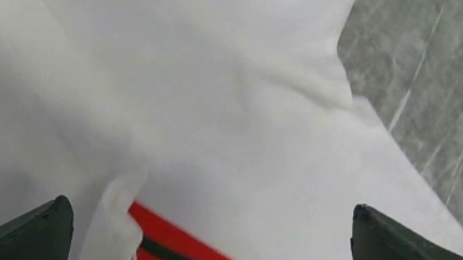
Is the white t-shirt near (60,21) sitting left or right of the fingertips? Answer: left
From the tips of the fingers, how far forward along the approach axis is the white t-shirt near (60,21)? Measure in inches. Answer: 3.0
